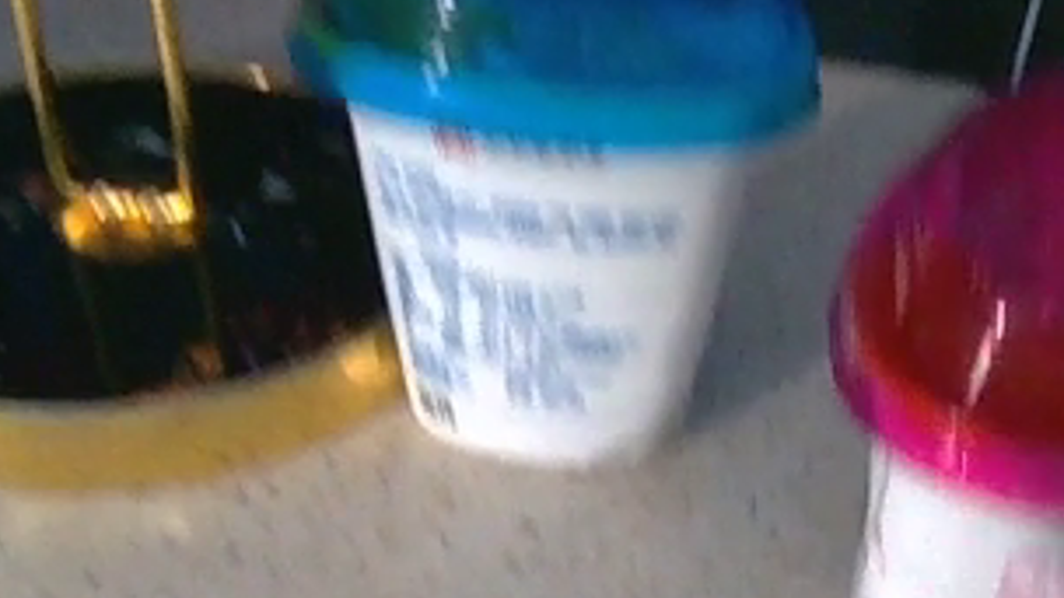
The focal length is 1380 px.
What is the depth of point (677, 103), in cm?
23.5
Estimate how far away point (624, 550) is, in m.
0.294
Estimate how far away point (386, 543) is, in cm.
28.8
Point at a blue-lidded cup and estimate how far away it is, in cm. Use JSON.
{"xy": [558, 33], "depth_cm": 24.2}
